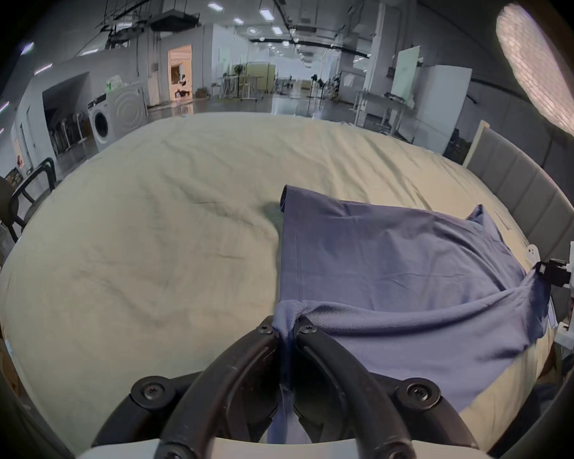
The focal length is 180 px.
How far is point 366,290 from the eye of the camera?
0.537 ft

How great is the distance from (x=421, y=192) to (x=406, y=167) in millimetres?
145

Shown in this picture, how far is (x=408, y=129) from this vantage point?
2.852m

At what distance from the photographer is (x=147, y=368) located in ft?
0.311

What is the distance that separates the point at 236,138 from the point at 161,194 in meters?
0.279

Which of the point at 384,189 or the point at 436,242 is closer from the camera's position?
the point at 436,242

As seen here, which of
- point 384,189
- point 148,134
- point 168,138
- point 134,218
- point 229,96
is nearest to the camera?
point 134,218

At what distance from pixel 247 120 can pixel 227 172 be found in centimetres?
44.4

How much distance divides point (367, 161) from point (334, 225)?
31.2 centimetres

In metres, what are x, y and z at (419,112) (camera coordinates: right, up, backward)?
(2.472, 2.227, -2.388)

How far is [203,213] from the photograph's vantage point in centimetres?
23.2

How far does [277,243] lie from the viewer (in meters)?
0.207

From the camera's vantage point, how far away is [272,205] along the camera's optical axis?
0.838 ft

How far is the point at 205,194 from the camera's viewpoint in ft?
0.861

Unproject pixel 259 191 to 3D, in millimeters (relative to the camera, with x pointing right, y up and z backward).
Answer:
(-42, 60, -279)

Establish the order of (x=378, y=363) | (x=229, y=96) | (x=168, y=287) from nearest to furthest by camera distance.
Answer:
1. (x=378, y=363)
2. (x=168, y=287)
3. (x=229, y=96)

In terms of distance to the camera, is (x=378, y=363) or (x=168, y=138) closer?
(x=378, y=363)

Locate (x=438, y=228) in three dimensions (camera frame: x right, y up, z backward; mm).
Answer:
(252, 5, -240)

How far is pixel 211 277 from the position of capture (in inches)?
6.63

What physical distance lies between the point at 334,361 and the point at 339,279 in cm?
11.8

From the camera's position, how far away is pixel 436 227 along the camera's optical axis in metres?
0.240

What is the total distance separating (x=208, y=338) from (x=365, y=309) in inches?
5.52

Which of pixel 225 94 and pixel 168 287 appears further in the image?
pixel 225 94
